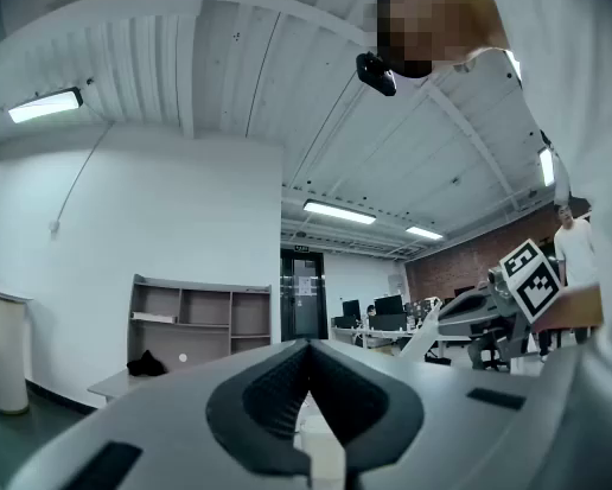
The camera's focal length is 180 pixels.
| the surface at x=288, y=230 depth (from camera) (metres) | 3.7 |
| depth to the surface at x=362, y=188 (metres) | 2.8 |
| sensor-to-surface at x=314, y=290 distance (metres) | 4.6 |
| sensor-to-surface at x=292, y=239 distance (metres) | 4.0 |
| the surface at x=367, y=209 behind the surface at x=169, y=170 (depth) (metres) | 2.1 |
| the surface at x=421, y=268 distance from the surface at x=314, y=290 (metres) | 3.7 |
